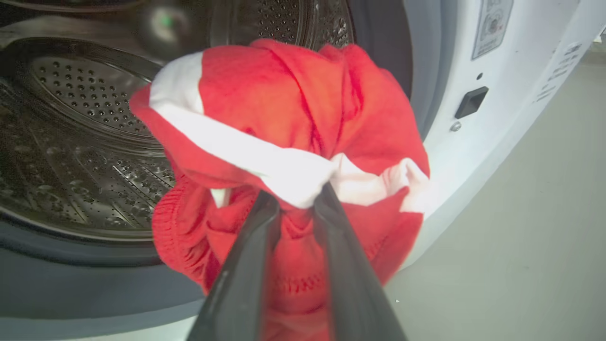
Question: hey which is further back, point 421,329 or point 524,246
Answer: point 524,246

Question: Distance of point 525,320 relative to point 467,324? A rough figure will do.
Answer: 5 in

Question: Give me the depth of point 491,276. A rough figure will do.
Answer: 21 in

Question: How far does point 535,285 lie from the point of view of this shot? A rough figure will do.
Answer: 20 in

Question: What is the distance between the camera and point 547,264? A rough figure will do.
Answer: 21 in

